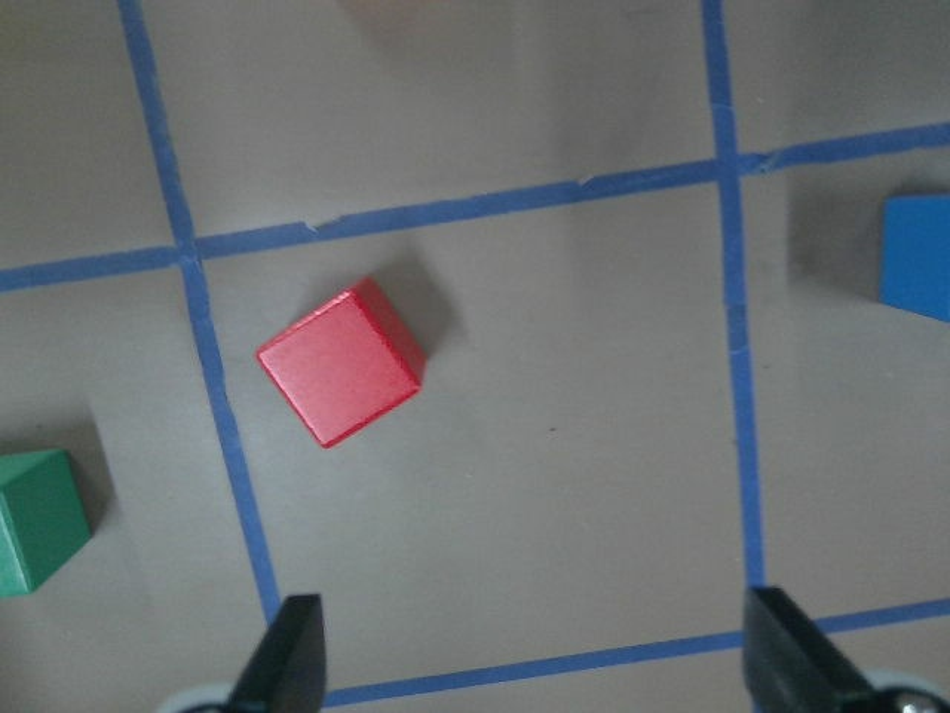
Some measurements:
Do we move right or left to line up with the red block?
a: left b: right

a

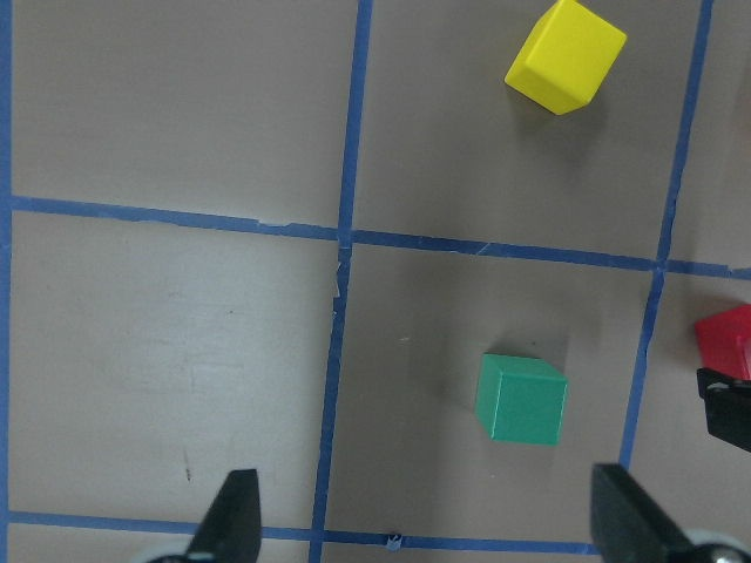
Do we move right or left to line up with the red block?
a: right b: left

a

